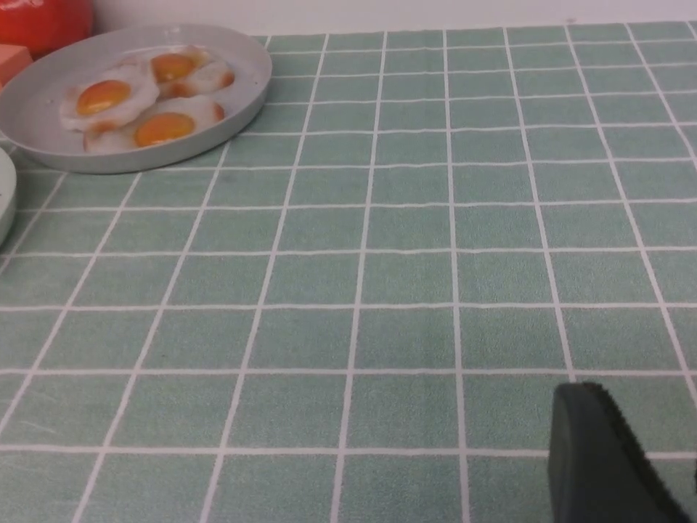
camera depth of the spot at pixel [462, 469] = 25.2 centimetres
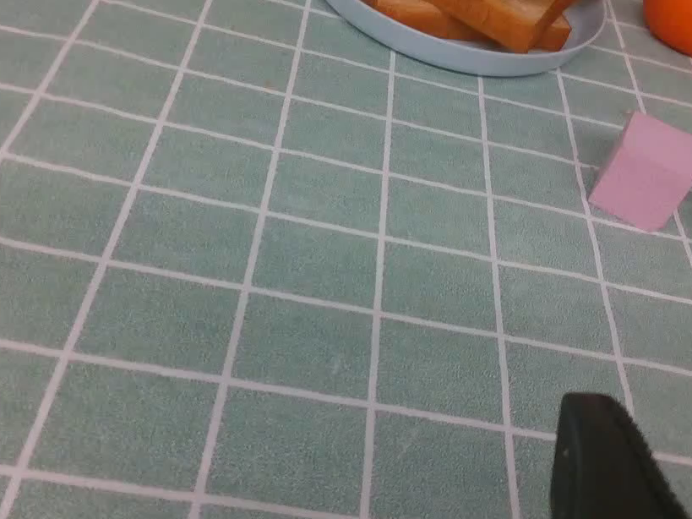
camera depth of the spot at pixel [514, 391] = 27.8 centimetres
